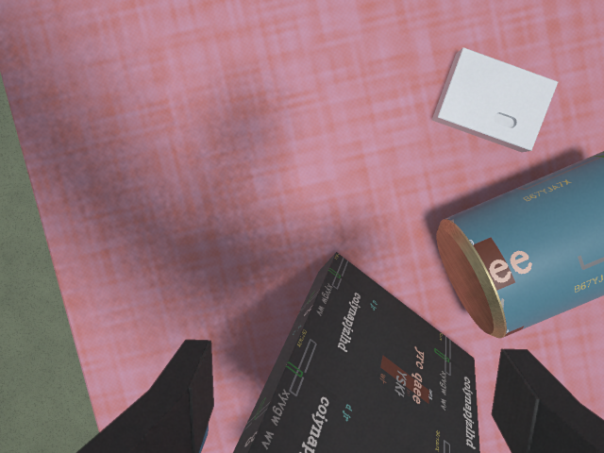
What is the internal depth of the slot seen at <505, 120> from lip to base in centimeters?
0.4

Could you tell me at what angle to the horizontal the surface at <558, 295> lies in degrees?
26

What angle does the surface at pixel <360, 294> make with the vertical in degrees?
26

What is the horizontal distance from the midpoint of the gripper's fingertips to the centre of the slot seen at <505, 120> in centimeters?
14.2

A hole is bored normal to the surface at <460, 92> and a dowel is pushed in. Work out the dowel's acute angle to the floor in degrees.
90

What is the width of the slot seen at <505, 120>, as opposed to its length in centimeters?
0.7

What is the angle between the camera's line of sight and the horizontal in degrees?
85

